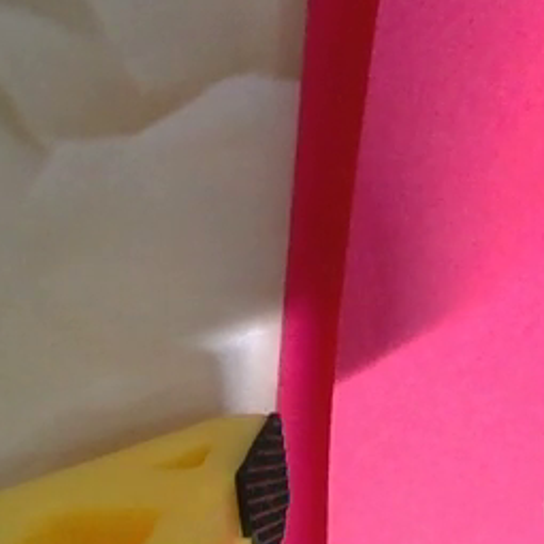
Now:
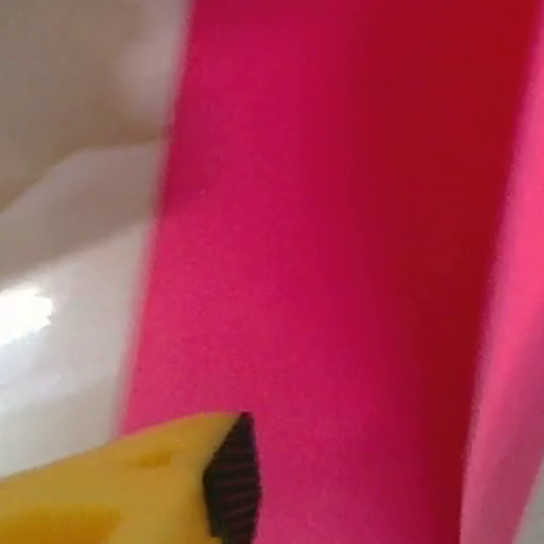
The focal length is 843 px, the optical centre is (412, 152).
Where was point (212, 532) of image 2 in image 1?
on the gripper
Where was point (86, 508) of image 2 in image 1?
on the gripper
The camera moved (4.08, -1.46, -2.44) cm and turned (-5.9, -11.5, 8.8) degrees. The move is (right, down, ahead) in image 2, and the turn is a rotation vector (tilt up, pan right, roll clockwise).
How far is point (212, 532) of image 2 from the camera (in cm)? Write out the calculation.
Match in image 1: it moves with the camera, so can't triangulate
Depth by eye ≈ 8.5 cm
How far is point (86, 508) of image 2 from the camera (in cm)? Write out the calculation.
Match in image 1: it moves with the camera, so can't triangulate
Depth by eye ≈ 7.1 cm
